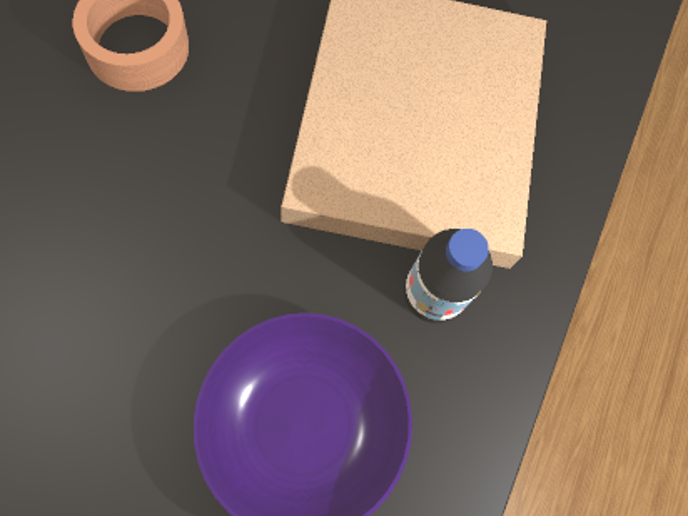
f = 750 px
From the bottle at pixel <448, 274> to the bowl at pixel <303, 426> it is 0.184 m.
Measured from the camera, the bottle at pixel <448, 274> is 0.577 m away.
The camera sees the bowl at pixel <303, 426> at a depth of 0.643 m.
